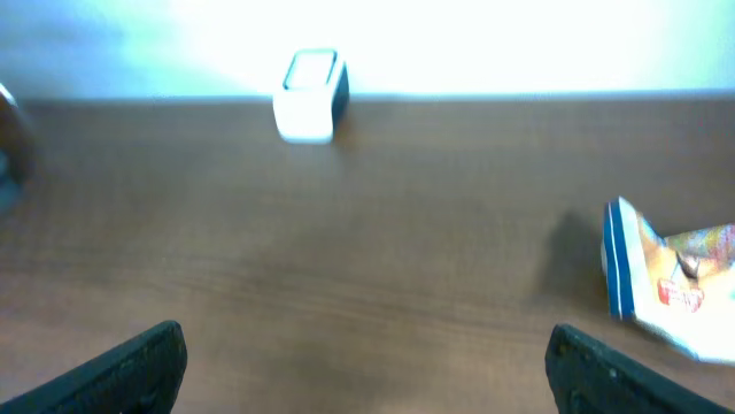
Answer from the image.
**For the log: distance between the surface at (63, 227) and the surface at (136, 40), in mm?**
About 395 millimeters

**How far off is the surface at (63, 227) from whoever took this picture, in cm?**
About 48.1 centimeters

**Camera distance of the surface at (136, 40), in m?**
About 0.687 meters

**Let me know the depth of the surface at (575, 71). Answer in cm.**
About 54.9 centimeters

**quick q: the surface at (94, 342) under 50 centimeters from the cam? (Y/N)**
Y

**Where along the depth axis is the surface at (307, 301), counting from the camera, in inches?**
About 13.6 inches

